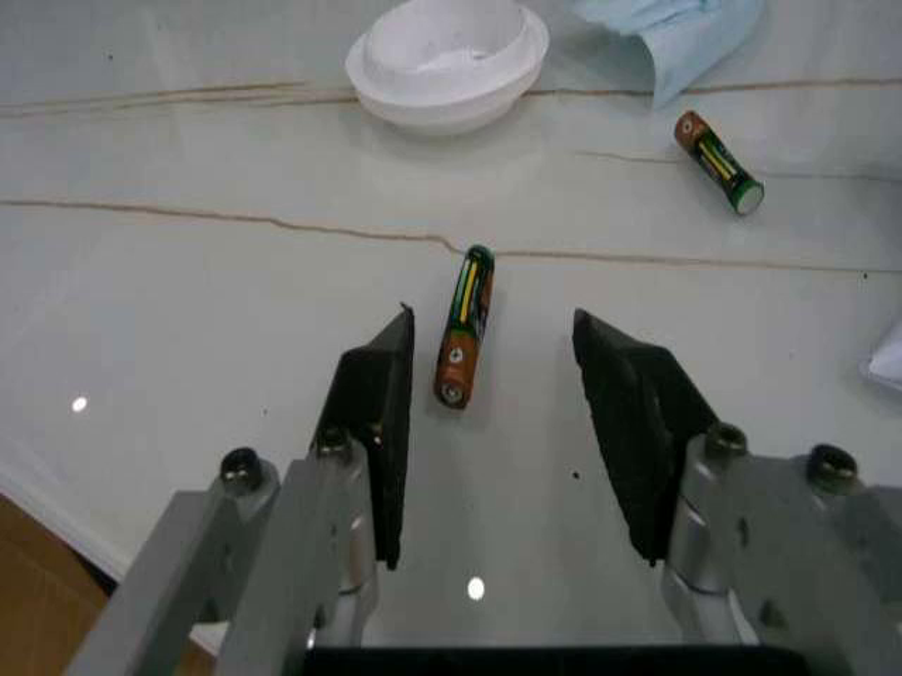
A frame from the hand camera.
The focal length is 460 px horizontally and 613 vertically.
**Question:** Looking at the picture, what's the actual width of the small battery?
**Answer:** 1.1 centimetres.

